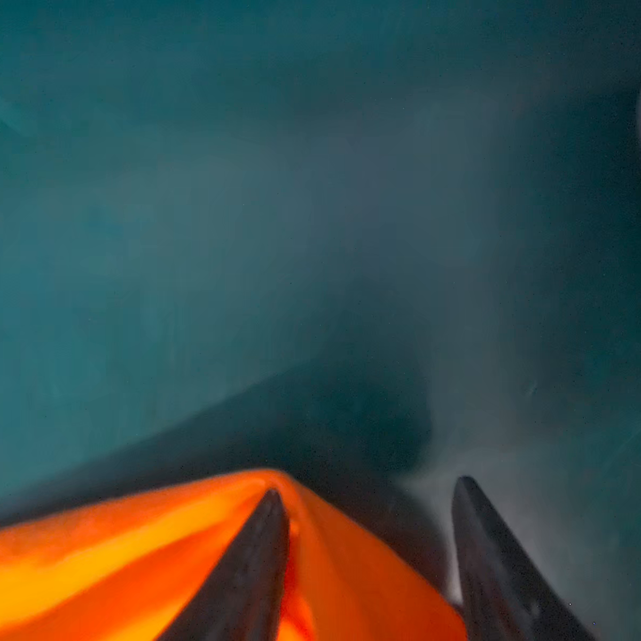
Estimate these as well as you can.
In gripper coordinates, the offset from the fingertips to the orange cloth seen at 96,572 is 7.2 cm left, 1.9 cm down and 0.4 cm back.
